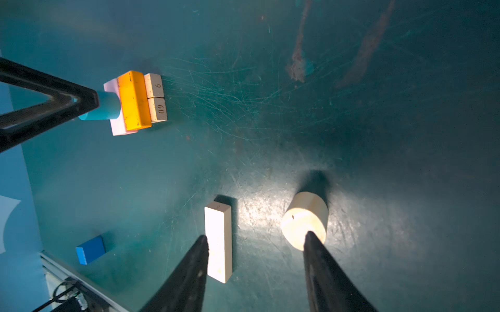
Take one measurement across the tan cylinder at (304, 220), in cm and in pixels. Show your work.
True size ≈ 3.0 cm
Edges: (282, 218), (326, 223)
Size in the image = √((326 − 282)² + (223 − 218)²) = 44 px
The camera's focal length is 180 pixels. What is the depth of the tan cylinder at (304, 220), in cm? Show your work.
Distance from the camera = focal length × true size / size in the image = 180 × 3.0 / 44 = 12.3 cm
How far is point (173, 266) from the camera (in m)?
0.24
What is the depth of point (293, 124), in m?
0.14
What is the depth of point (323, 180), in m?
0.14
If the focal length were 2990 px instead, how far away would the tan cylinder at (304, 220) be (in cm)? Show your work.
Distance from the camera = focal length × true size / size in the image = 2990 × 3.0 / 44 = 203.9 cm
